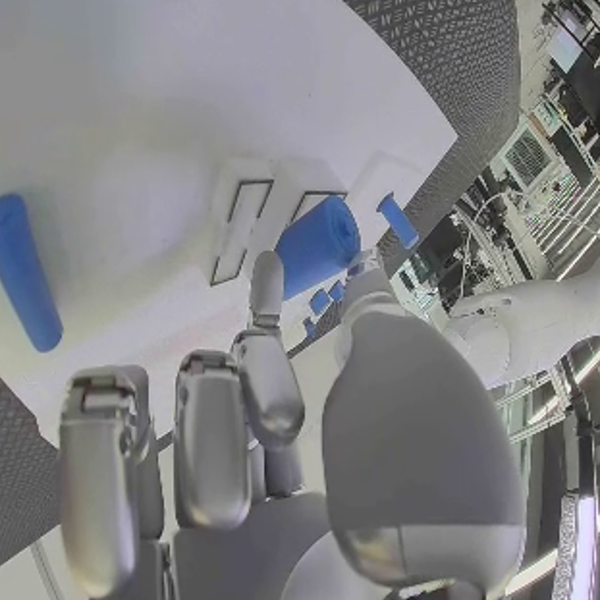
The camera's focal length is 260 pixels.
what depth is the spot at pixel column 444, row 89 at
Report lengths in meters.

I'd estimate 0.175 meters.

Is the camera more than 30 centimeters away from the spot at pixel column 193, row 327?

nope

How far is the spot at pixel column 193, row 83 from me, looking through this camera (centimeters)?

I'd estimate 7.2 centimeters.

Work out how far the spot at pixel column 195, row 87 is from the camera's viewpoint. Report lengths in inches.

Maybe 2.9 inches.

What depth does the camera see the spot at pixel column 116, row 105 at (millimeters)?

Close to 59 millimeters.

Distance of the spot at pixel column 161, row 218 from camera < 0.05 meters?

nope

